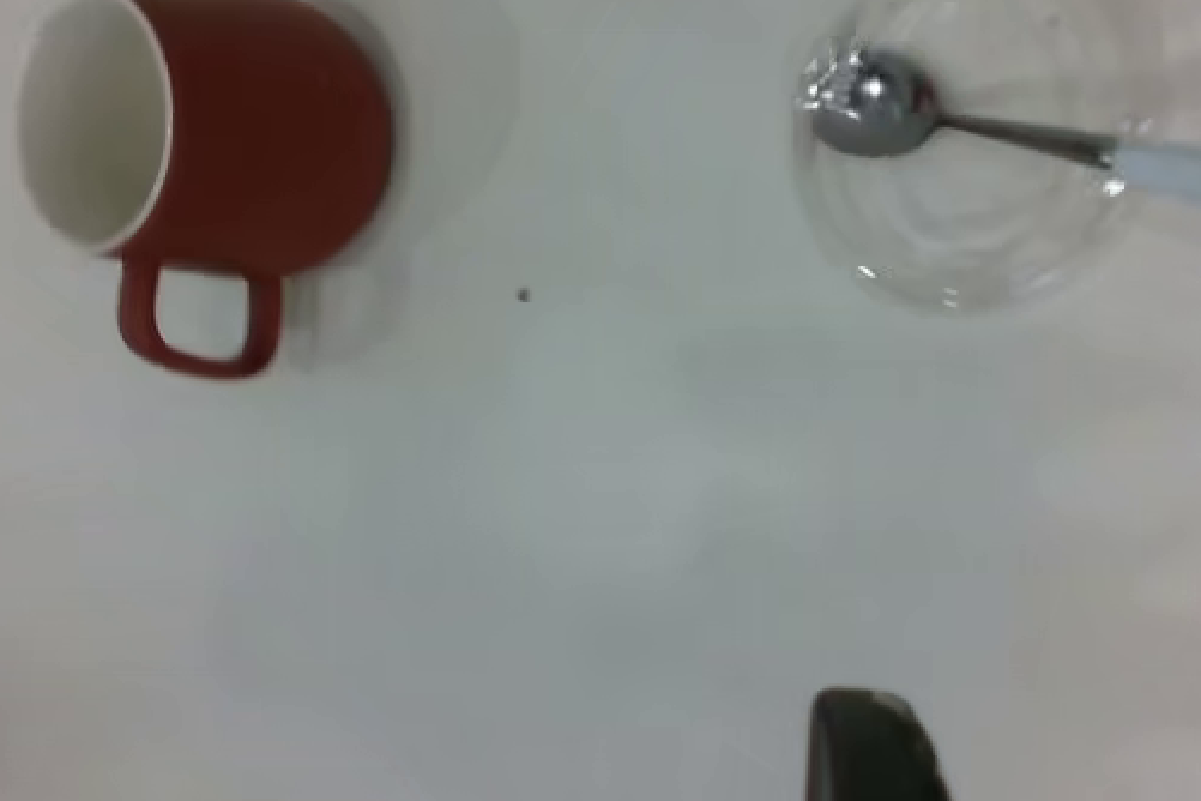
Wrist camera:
Between the red cup and the image centre, which has the smaller pixel x-coordinate, the centre or the object?
the object

Imagine wiping the image blank with a sideways stroke beginning at the right border. Does the red cup vanish ahead of the centre point?
no

